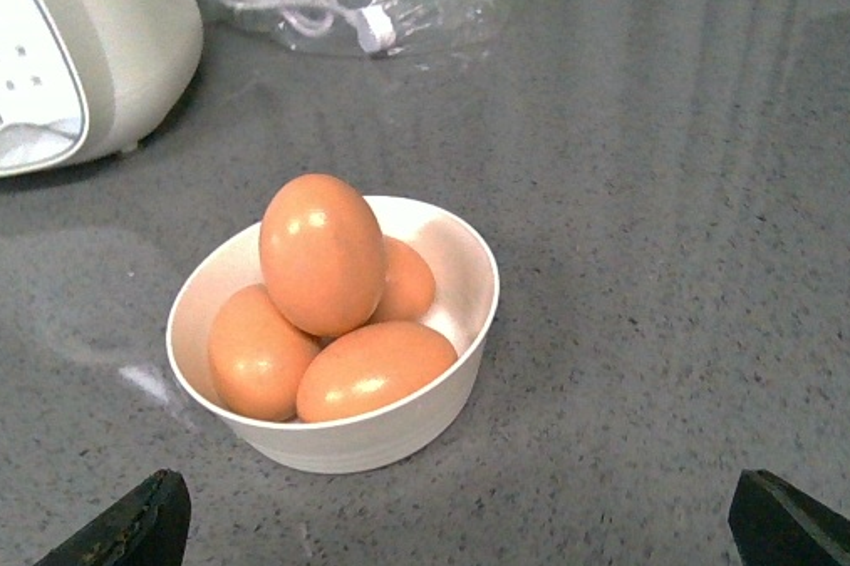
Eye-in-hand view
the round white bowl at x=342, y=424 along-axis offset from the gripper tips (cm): 8.0
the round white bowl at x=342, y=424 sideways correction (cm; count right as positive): -2.3
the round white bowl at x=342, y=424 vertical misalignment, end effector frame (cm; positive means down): 4.9
